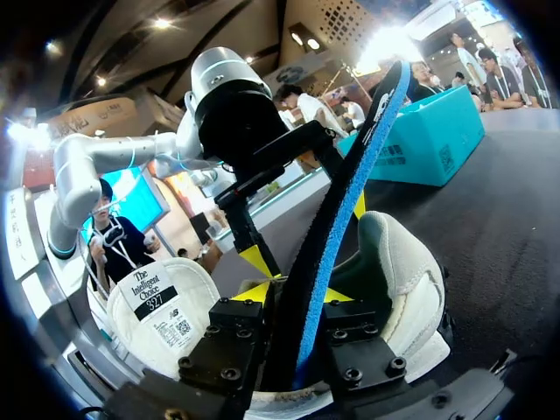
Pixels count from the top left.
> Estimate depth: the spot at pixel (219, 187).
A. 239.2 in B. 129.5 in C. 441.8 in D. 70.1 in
D.
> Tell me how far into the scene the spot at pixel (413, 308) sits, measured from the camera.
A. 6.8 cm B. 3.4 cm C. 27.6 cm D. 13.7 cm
A.
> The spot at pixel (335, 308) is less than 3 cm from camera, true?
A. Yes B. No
B.
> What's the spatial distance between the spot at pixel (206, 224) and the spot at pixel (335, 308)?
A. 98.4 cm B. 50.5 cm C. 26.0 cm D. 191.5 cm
D.
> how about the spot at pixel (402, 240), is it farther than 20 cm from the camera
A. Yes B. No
B.
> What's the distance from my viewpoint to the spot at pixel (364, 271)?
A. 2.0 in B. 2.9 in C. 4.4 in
C.
